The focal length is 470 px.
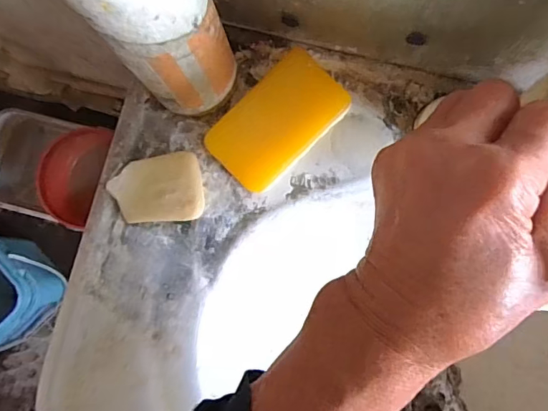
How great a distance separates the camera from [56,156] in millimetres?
915

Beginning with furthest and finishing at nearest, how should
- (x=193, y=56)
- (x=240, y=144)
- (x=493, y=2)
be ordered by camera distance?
1. (x=240, y=144)
2. (x=193, y=56)
3. (x=493, y=2)

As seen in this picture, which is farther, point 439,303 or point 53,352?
point 53,352

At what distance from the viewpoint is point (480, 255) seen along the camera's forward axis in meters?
0.18

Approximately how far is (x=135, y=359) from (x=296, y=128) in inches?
7.88

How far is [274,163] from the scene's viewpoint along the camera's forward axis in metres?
0.35

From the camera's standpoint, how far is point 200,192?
1.149 feet

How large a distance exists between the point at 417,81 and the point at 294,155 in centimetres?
11.0

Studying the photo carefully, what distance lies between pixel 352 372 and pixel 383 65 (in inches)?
9.05

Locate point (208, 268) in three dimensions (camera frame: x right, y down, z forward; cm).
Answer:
(-4.6, 4.5, 35.7)

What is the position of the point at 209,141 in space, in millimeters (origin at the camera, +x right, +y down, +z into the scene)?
(-46, -48, 345)

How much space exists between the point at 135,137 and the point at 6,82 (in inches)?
19.78

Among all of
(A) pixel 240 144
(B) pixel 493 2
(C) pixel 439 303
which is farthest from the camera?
(A) pixel 240 144

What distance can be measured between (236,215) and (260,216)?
0.72 inches

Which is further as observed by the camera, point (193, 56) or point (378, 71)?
point (378, 71)

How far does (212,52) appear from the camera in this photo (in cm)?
28.3

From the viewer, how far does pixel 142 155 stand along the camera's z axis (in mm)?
361

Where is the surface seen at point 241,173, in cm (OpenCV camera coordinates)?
(-2.3, -2.5, 35.0)

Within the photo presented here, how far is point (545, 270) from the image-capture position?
18.7 centimetres

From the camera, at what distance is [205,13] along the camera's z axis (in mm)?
250

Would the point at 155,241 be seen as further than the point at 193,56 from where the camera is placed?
Yes

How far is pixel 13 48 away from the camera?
626 millimetres

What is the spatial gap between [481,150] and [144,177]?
9.74 inches
